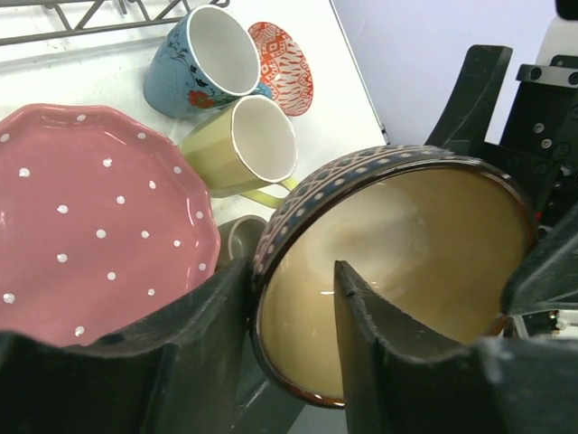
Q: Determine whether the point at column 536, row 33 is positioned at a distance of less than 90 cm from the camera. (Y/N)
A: Y
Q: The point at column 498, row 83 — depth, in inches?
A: 7.9 in
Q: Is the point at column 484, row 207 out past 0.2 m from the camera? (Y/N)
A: N
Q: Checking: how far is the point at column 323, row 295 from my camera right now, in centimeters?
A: 16.7 cm
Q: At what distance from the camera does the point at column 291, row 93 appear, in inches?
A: 20.8 in
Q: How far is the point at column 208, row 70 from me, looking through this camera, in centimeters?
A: 39.5 cm
